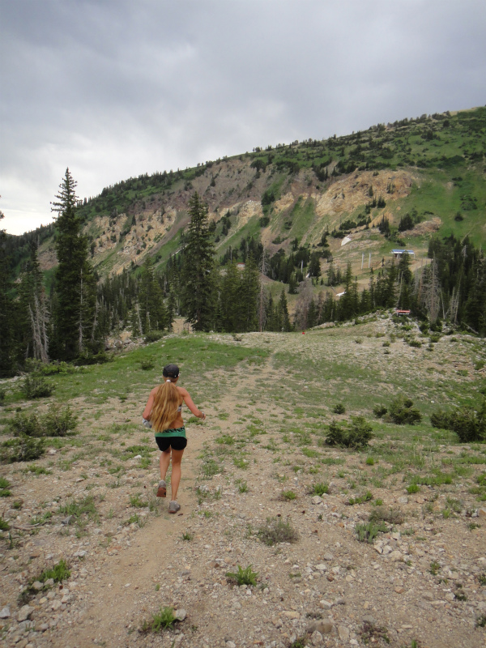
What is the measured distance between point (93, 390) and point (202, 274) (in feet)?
82.1

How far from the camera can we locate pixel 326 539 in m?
5.70

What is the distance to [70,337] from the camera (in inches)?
1326

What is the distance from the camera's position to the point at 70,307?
32.0 metres

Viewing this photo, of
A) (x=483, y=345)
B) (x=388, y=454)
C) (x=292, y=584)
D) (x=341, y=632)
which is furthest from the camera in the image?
(x=483, y=345)

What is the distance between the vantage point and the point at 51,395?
15.9 metres

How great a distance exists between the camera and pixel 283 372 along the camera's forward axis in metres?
25.4

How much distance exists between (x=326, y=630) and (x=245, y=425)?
9469mm

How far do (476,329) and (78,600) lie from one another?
78.6 m

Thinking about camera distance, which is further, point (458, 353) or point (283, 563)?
point (458, 353)

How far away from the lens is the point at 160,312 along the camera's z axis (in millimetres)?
76062

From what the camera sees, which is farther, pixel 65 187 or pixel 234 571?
pixel 65 187

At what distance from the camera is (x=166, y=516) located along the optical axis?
6.46 meters

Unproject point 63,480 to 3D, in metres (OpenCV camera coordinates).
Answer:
(-4.20, 3.67, 7.54)

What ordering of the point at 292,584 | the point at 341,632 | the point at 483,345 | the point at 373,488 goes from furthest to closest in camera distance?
the point at 483,345
the point at 373,488
the point at 292,584
the point at 341,632

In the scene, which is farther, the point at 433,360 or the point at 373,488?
the point at 433,360

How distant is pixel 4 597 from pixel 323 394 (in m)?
18.7

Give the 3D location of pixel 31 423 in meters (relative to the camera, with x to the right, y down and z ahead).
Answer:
(-6.76, 3.18, 10.33)

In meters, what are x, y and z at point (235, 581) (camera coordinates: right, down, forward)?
(-0.11, 3.78, 4.73)

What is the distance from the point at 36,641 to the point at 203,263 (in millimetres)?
37971

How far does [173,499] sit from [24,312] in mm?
66867

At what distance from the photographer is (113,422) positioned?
40.7ft

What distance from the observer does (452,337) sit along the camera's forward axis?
3212 centimetres
